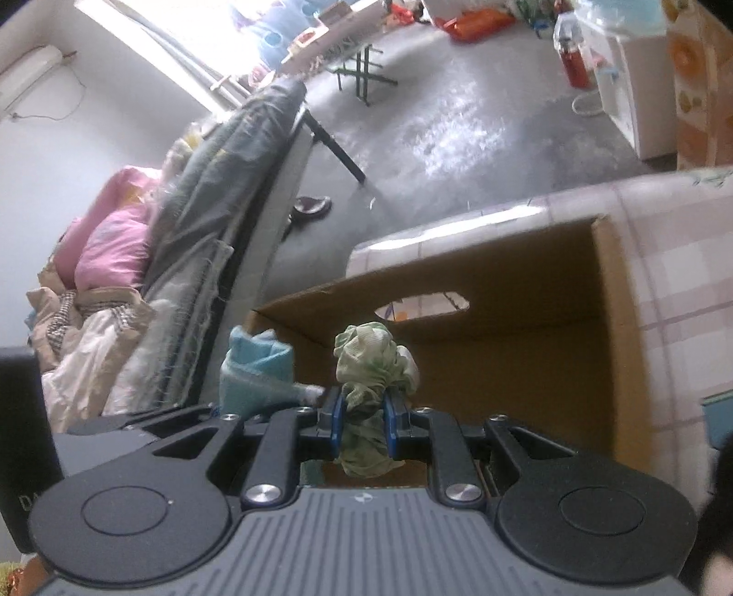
- If I'm looking through this camera, how far away is the spot at pixel (536, 204)?
- About 28.8 centimeters.
- Would you say the spot at pixel (618, 244) sits under 4.9 centimeters away from the camera? Return a boolean.
- False
- Which object has the greater depth, the spot at pixel (418, 330) or the spot at pixel (597, 348)?
- The spot at pixel (418, 330).
- What depth would a depth sensor at the camera report for the spot at pixel (176, 228)?
- About 60.2 centimeters.
- the depth at the spot at pixel (511, 471)?
- About 6.5 centimeters.
- Compute the depth of the spot at pixel (418, 267) in camera coordinates.
- About 20.8 centimeters.
- Could you tell me how far apart the spot at pixel (418, 267) and the spot at pixel (511, 471) really are?
- About 15.7 centimeters.
